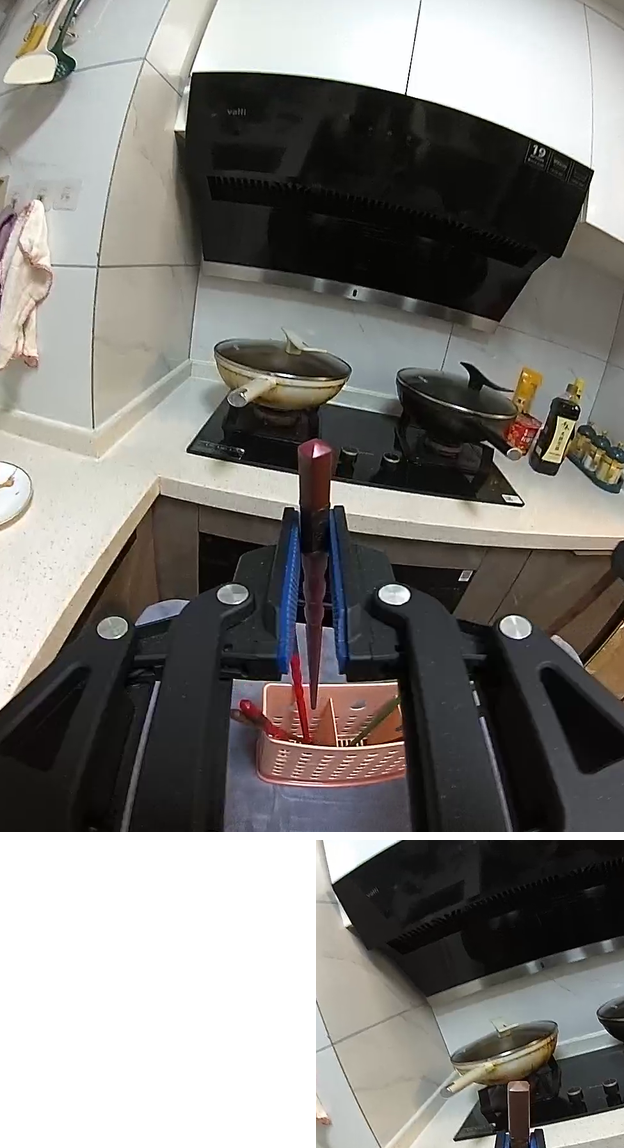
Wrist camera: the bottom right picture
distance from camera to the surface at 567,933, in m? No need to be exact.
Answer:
roughly 1.00 m
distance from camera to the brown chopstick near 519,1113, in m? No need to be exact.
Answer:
roughly 0.11 m
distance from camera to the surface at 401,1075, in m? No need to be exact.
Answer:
roughly 0.97 m
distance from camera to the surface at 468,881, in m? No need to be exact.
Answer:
roughly 0.84 m
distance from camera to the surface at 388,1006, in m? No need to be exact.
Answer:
roughly 1.03 m
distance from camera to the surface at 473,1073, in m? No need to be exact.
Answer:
roughly 0.72 m
